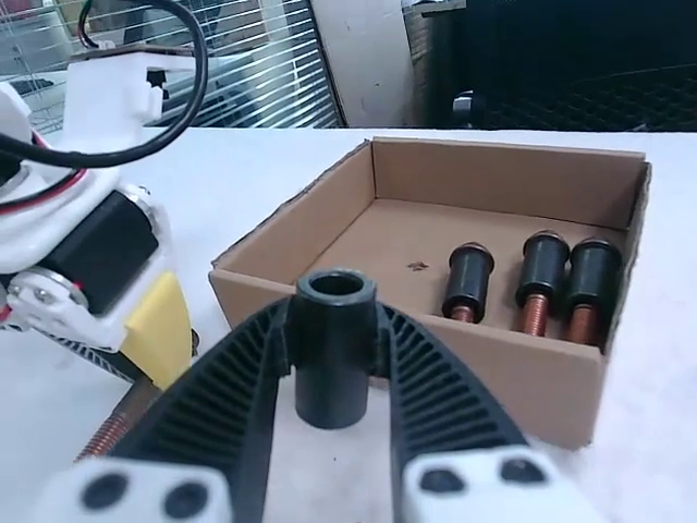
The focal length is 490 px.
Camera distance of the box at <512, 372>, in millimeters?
Looks like 155 mm.
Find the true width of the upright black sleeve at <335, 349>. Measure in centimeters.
Looks like 2.1 cm.
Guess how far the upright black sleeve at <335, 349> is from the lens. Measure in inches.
It's 4.4 in away.
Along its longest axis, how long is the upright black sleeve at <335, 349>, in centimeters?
Around 3.9 cm, longest side.
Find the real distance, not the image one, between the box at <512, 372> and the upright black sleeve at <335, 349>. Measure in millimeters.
Approximately 70 mm.
